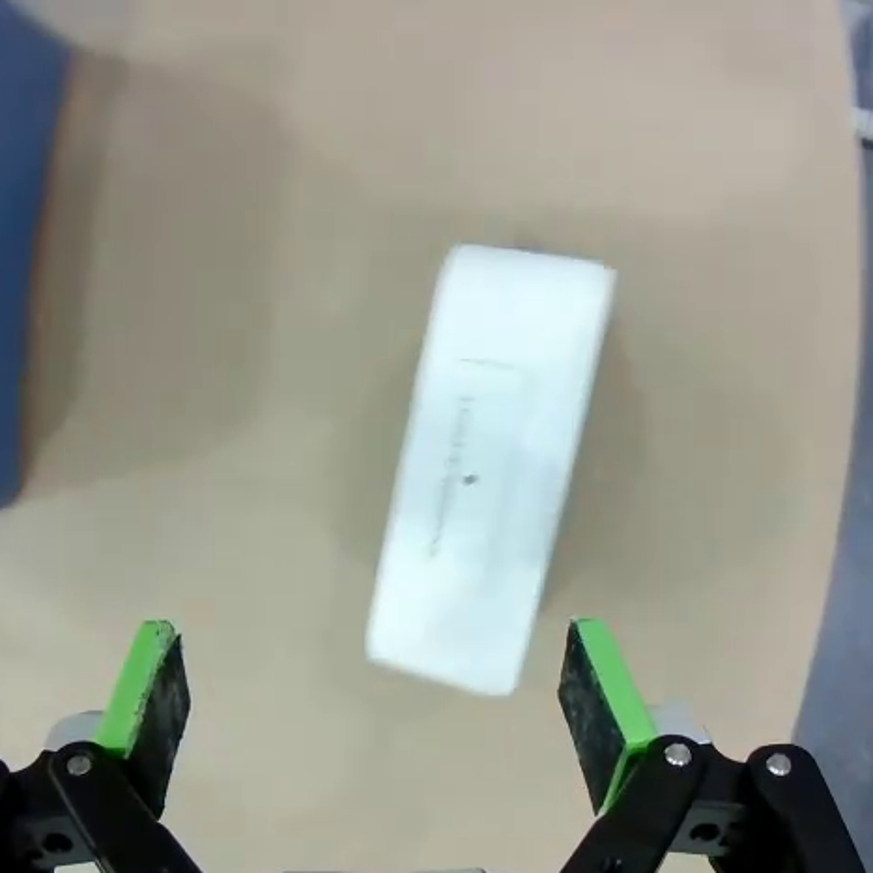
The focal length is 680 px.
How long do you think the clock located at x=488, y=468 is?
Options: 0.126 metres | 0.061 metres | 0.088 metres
0.126 metres
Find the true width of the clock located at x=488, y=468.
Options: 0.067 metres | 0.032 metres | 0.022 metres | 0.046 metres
0.046 metres
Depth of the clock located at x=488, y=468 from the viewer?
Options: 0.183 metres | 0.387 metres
0.183 metres
